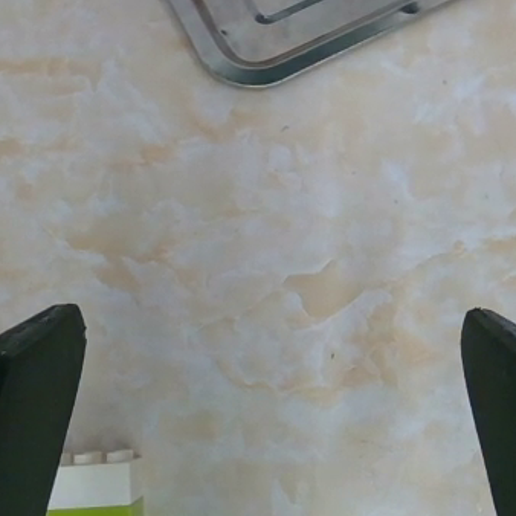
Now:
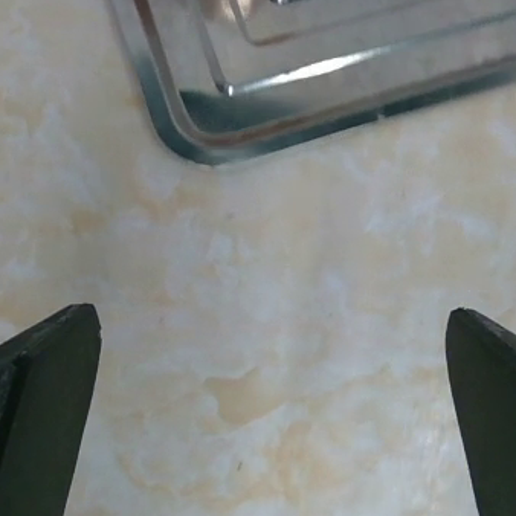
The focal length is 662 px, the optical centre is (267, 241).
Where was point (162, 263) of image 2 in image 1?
[229, 179]
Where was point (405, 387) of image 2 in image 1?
[482, 259]
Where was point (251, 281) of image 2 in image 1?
[314, 183]
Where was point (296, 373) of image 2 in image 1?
[372, 260]
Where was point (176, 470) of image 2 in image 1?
[272, 367]
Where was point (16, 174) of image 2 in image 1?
[86, 124]
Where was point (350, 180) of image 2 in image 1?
[391, 79]
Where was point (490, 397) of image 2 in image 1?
on the gripper
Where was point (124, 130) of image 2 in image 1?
[176, 70]
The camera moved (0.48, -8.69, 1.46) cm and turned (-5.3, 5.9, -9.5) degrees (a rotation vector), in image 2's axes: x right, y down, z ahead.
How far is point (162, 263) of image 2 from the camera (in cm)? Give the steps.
In image 1: (229, 179)
Lens distortion: small
Without the rotation = (229, 179) rotated by (5.3, -5.9, 9.5) degrees = (175, 104)
Disparity in y = 104 - 263 = -159 px
Pixels from centre = 104 - 241 = -137 px
Depth = (focal length · move down - pixels from centre · move ahead) / disparity = (662 · (-8.69) - (-137) · 1.46) / (-159) = (-5752.78 - (-200.02)) / (-159) = -5552.76 / (-159) = 34.9 cm
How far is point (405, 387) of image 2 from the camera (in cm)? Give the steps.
In image 1: (482, 259)
Lens distortion: small
Without the rotation = (482, 259) rotated by (5.3, -5.9, 9.5) degrees = (408, 227)
Disparity in y = 227 - 387 = -160 px
Pixels from centre = 227 - 241 = -14 px
Depth = (focal length · move down - pixels from centre · move ahead) / disparity = (662 · (-8.69) - (-14) · 1.46) / (-160) = (-5752.78 - (-20.44)) / (-160) = -5732.34 / (-160) = 35.8 cm
